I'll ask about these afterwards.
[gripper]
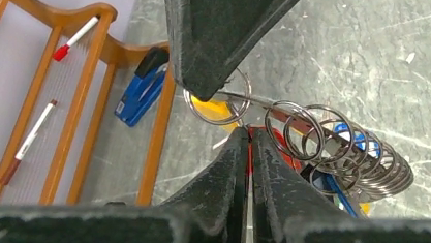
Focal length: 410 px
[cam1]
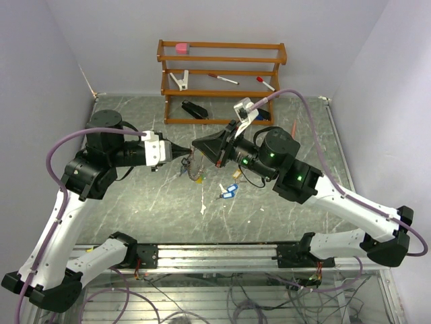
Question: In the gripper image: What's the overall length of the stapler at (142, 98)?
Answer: 152mm

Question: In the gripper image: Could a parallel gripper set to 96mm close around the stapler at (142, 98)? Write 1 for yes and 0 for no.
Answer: 1

